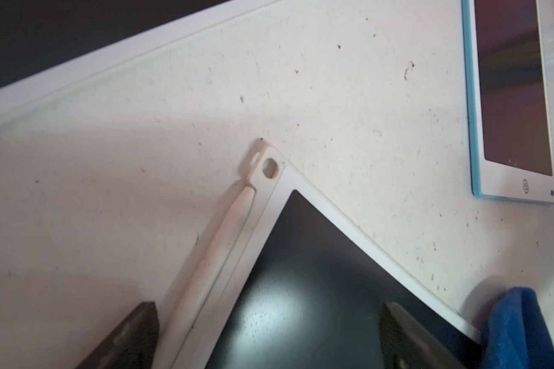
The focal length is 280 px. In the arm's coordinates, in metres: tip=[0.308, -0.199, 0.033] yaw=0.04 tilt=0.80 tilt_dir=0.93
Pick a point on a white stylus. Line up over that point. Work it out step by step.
White stylus: pixel (211, 254)
Spot straight below the gripper: (237, 301)
Offset right in the image ≈ -0.010 m
Offset up in the image ≈ 0.018 m
Image right, in the arm's axes = (cos(yaw), sin(yaw)) = (cos(0.04), sin(0.04)) = (0.999, 0.040)
Image up, in the arm's axes = (-sin(yaw), cos(yaw)) = (-0.040, 0.999)
Move = offset right × image right + offset up × image up = -0.010 × (0.999, 0.040) + 0.018 × (-0.040, 0.999) = (-0.011, 0.018) m
Goal = tip + move = (0.308, -0.199) + (-0.011, 0.018) = (0.297, -0.181) m
Distance to move = √((-0.011)² + 0.018²) = 0.021 m
Lined up before moving (within 0.02 m)? 0.021 ≥ 0.02, so no
